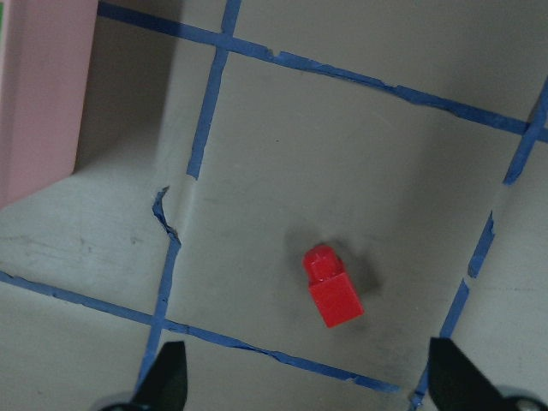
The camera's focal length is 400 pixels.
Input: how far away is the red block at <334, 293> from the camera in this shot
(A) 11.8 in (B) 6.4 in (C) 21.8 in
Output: (A)
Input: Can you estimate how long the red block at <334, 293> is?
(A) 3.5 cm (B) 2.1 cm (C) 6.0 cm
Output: (C)
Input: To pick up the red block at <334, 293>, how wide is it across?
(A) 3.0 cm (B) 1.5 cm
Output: (A)
